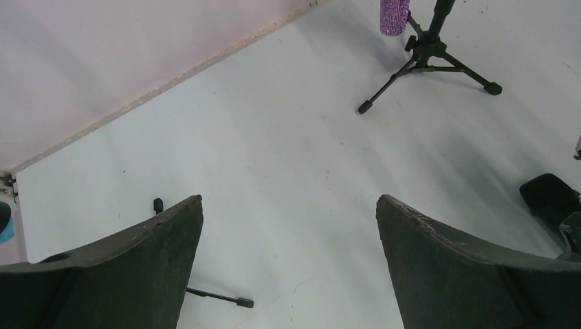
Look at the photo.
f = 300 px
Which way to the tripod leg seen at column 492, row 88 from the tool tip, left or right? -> right
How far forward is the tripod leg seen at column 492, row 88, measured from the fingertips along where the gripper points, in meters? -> about 0.267 m
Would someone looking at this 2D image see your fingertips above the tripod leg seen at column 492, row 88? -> no
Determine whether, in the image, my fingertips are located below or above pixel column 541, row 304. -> above
